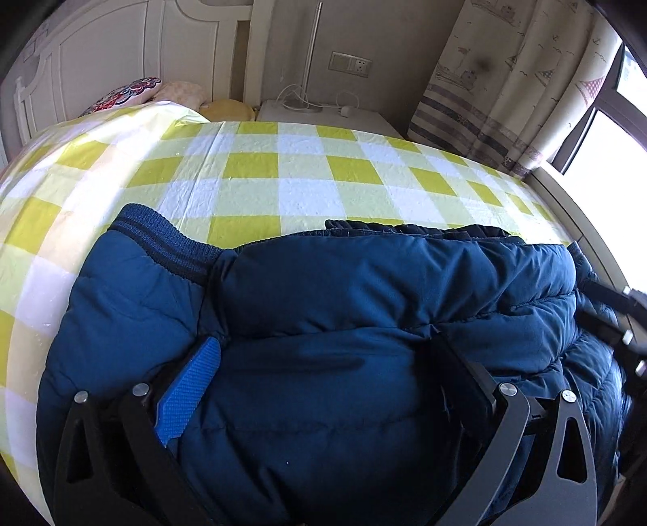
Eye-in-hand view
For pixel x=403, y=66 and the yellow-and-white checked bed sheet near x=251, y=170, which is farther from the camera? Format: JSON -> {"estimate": "pixel x=403, y=66"}
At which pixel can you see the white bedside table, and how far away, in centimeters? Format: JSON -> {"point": [324, 117], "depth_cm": 73.3}
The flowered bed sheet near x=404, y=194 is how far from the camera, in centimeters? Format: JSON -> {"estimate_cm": null}
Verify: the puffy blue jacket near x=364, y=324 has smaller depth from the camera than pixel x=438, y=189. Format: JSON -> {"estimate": true}
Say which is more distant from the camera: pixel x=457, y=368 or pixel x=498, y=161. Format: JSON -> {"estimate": "pixel x=498, y=161"}
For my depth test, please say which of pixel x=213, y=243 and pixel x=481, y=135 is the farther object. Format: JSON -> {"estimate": "pixel x=481, y=135"}
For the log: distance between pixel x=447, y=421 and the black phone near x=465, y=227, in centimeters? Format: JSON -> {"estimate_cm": null}
